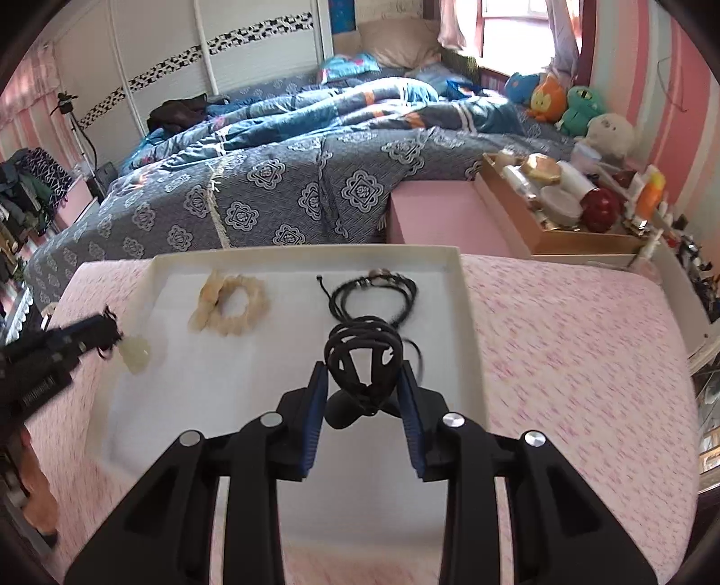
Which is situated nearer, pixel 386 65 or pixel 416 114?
pixel 416 114

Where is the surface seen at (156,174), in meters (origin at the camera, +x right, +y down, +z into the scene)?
(-0.974, -0.580, 0.964)

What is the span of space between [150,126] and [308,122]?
1609 millimetres

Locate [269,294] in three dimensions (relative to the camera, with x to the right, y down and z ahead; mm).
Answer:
(-85, -1, 249)

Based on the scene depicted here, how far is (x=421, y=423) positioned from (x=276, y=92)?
2255mm

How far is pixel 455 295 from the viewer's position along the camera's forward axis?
0.228m

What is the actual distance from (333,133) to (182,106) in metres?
1.793

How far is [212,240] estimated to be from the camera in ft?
1.934

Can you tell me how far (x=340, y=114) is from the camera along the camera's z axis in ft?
2.997

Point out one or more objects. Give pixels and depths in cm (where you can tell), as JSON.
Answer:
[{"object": "looped black bracelet", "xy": [365, 360]}, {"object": "pale pendant", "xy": [137, 358], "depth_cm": 21.0}]

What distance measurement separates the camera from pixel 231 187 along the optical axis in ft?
1.642

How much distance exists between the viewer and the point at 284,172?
49.6 cm

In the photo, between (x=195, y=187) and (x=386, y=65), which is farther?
(x=386, y=65)

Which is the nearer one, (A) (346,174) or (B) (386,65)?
(A) (346,174)

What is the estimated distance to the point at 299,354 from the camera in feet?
0.708

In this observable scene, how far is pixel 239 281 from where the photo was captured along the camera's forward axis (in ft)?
0.812

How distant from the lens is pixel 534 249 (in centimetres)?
33.3

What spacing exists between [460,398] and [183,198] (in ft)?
2.074
